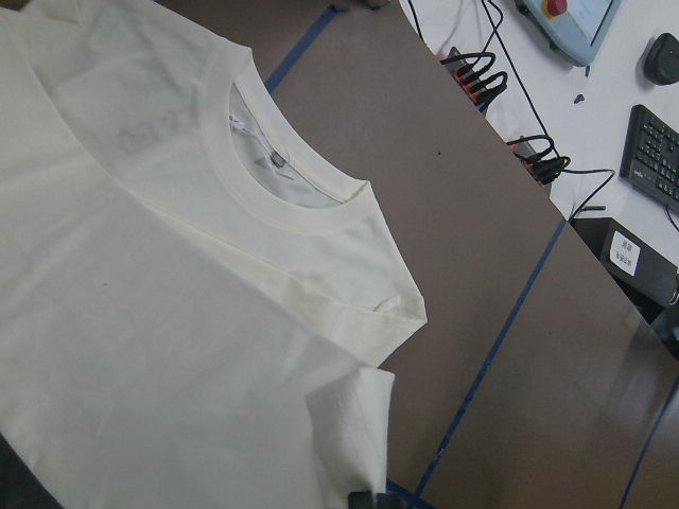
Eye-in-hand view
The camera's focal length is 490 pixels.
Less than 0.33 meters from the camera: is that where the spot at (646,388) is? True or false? False.
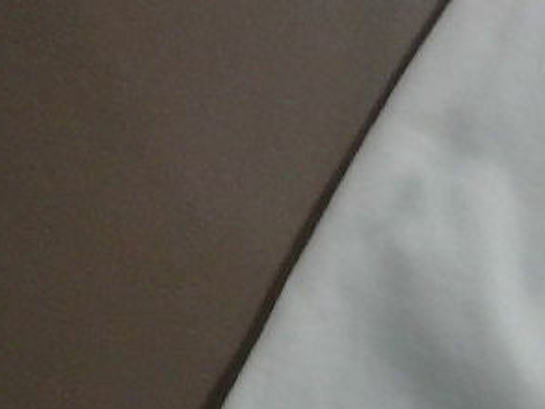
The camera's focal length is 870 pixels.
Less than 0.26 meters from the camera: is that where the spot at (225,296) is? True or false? True.
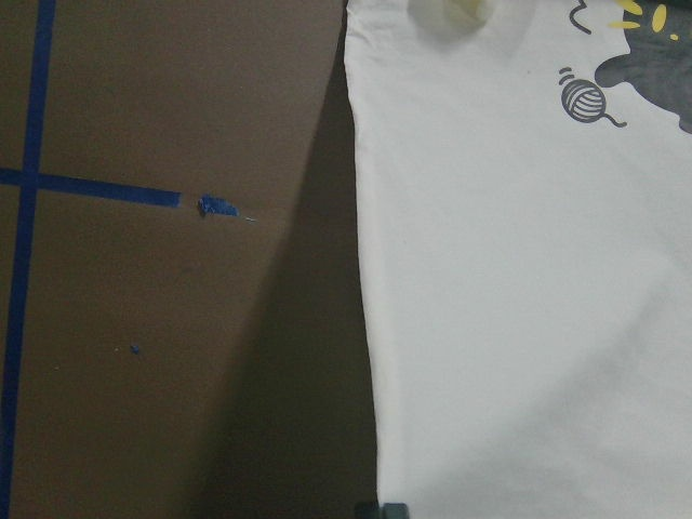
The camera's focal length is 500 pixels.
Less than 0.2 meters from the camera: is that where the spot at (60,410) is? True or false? False.
